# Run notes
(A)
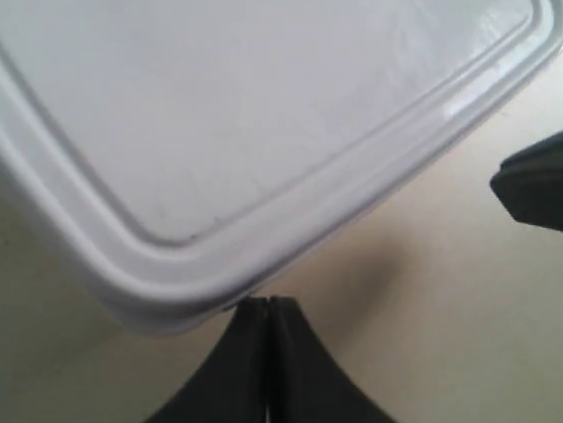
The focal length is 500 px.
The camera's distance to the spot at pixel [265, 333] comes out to 9.8 cm.
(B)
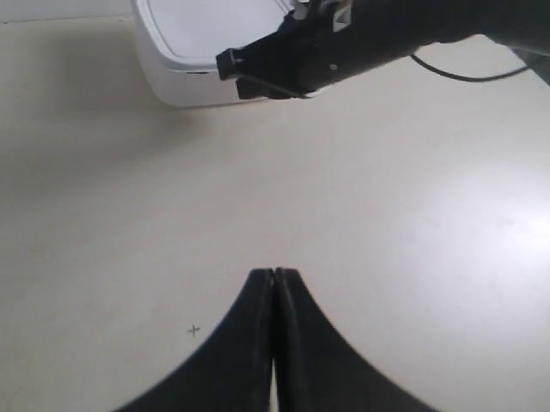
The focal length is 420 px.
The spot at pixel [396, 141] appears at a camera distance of 52.9 cm.
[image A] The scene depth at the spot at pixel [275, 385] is 9.5 cm.
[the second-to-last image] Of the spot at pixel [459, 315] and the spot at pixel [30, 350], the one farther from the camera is the spot at pixel [459, 315].
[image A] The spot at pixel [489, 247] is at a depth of 21.2 cm.
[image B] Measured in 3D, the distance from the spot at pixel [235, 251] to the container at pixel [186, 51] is 19.9 cm.
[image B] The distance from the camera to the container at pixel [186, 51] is 40.9 cm.
